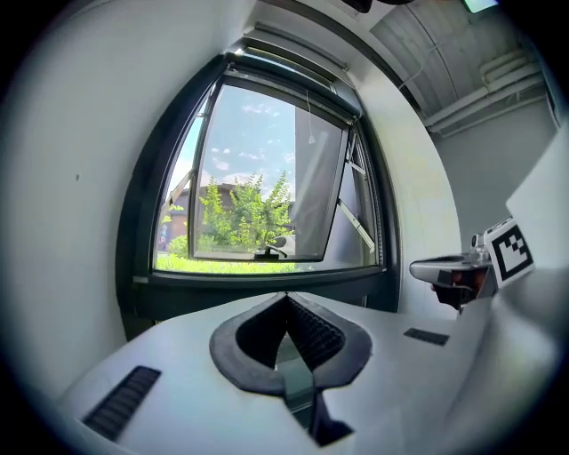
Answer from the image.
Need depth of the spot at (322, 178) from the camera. It's about 65.3 centimeters away.
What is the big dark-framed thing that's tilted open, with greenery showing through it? A window
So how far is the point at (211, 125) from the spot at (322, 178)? About 55.1 centimeters.
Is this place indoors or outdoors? Indoors
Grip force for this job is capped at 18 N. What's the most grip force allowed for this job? 18 N
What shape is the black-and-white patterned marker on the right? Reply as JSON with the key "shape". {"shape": "square"}
